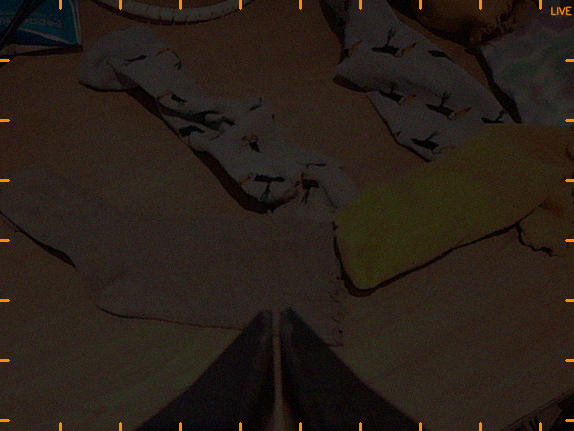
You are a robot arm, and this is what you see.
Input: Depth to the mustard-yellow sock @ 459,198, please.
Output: About 39.0 centimetres
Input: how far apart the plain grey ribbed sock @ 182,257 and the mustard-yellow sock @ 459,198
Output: About 18.1 centimetres
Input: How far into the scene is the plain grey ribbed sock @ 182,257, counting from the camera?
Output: About 37.6 centimetres
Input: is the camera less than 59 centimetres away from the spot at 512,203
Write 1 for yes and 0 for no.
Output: 1
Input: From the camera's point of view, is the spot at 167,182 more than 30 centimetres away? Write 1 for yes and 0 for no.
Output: 1
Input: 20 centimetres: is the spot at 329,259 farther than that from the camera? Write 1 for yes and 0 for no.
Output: 1
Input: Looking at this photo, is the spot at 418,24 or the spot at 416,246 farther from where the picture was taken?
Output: The spot at 418,24
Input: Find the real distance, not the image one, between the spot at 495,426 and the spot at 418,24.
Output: About 36.5 centimetres
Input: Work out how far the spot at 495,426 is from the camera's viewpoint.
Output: About 33.4 centimetres
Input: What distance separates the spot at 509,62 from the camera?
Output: About 50.0 centimetres
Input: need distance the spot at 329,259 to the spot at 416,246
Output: About 5.4 centimetres
